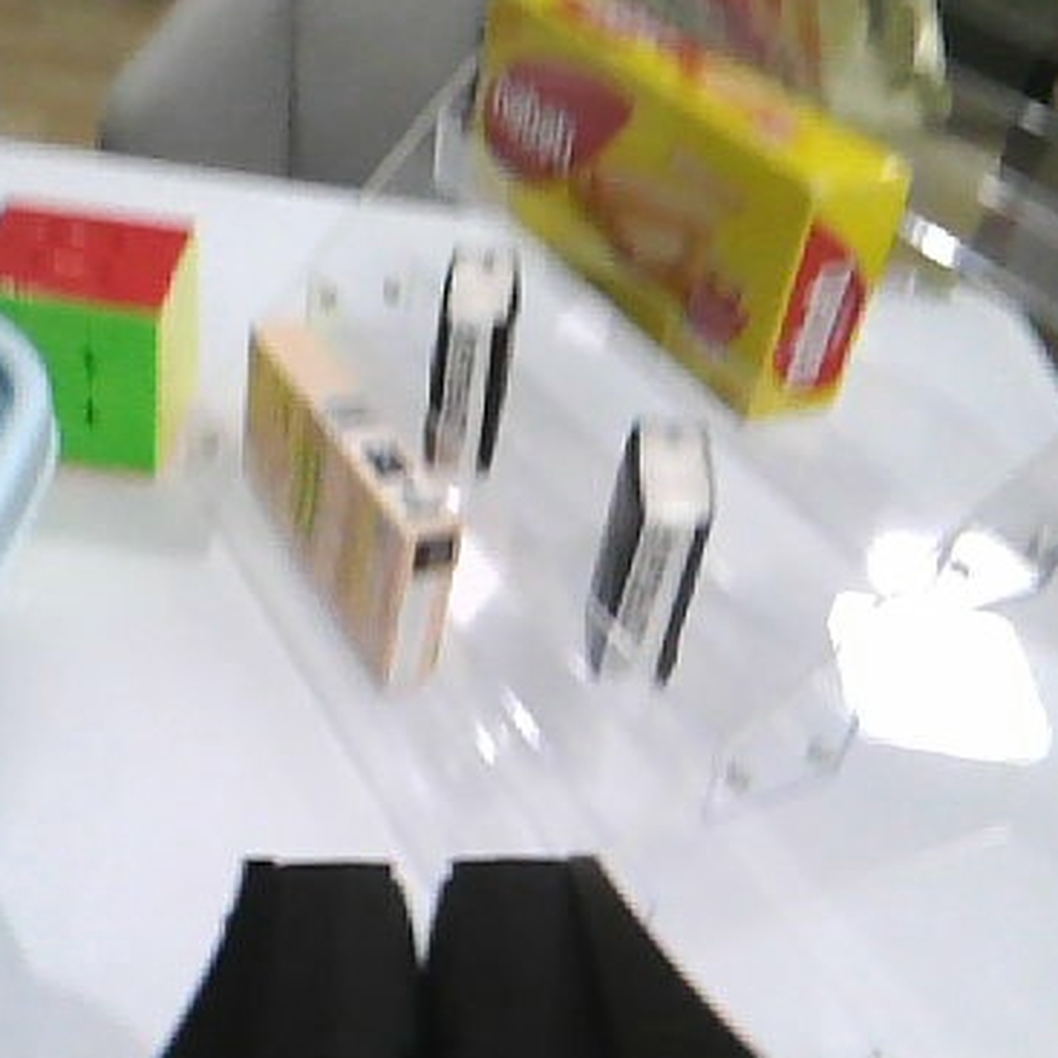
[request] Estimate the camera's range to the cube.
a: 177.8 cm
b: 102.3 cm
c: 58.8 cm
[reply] c
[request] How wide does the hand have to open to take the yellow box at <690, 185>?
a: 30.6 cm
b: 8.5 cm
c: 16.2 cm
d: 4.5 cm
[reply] b
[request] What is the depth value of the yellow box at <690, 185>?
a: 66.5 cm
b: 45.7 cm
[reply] b
